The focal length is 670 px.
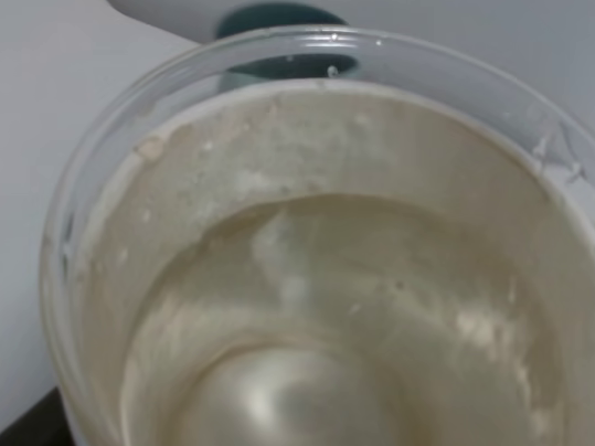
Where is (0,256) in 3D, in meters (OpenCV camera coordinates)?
(-0.154, 0.018, 0.354)

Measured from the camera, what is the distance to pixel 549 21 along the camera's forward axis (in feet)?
1.459

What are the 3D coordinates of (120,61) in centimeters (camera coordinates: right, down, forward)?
(-13.2, -12.1, 51.2)

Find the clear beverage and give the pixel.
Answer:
(284, 414)

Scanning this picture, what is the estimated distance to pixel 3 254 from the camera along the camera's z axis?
356mm

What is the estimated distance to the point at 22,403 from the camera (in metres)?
0.298

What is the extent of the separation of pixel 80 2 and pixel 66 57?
8.2cm

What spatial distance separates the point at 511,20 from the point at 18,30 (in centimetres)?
35.8

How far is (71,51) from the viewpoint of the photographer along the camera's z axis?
50.8 cm

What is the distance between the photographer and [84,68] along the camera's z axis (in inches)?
19.50

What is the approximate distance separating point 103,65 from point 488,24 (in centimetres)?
27.6

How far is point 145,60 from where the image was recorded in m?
0.519

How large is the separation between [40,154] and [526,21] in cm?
32.5

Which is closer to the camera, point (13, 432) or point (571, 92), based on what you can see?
point (13, 432)

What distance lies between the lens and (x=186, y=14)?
0.548 metres

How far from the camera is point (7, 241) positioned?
0.363 metres
